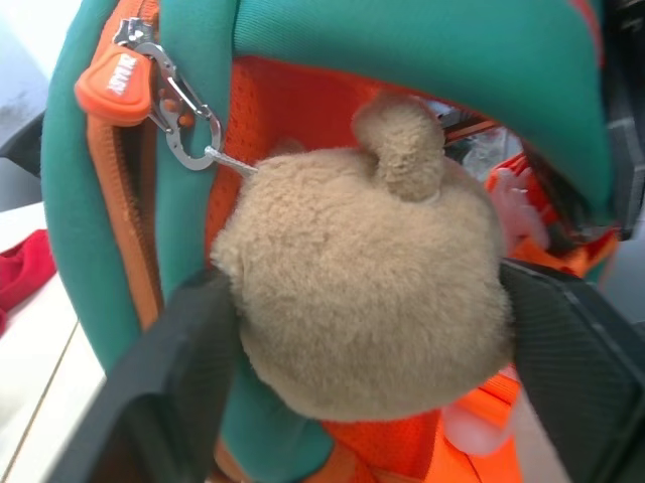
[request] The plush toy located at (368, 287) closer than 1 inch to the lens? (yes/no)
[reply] No.
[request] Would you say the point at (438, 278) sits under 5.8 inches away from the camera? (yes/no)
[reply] Yes.
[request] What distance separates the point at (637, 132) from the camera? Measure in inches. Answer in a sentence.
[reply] From where the picture was taken, the point at (637, 132) is about 3.9 inches away.
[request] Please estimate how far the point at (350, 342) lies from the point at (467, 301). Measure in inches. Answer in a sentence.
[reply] As the crow flies, the point at (350, 342) to the point at (467, 301) is 1.0 inches.
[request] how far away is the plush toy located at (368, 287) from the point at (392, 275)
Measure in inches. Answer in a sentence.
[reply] The point at (392, 275) and the plush toy located at (368, 287) sit about 0.2 inches from each other.
